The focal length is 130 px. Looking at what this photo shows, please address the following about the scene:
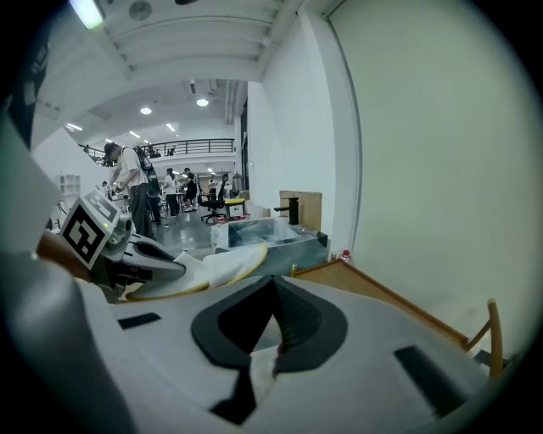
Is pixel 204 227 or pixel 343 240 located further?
pixel 204 227

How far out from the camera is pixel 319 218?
70.1 centimetres

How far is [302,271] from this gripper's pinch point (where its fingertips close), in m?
0.49

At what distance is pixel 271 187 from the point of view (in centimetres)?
152.4

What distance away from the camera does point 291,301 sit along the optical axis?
7.6 cm

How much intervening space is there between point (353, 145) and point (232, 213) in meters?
2.24

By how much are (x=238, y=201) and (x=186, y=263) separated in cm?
233.2

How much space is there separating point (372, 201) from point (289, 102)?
3.338 ft

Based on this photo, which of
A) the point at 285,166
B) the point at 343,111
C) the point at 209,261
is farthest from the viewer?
the point at 285,166

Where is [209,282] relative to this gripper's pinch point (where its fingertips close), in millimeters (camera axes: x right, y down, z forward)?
(-102, 69, 80)

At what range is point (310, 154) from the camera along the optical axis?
2.396ft

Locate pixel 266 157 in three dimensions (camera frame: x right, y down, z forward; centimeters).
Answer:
(-8.4, -71.7, 160.5)

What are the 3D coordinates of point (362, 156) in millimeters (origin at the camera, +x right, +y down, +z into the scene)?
(478, -294, 566)

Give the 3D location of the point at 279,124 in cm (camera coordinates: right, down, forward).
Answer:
(6.4, -87.2, 112.5)

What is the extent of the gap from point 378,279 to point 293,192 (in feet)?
2.60

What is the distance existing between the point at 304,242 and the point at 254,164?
2102 mm

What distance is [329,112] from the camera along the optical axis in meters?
0.52

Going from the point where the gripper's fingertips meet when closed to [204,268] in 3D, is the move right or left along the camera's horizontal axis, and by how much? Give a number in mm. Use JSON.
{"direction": "left", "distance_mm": 116}

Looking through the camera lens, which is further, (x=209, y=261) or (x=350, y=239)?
(x=350, y=239)

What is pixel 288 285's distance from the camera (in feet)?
0.29

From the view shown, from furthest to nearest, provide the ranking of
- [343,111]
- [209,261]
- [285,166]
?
[285,166] → [343,111] → [209,261]

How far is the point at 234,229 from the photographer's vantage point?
0.91m

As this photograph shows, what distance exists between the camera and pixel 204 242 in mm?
1895

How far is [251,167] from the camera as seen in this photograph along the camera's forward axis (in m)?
2.63

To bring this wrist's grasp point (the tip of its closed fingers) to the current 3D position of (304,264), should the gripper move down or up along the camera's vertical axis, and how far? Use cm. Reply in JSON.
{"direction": "down", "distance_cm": 20.6}

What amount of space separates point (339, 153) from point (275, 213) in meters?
1.01

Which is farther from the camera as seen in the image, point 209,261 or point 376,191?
point 376,191
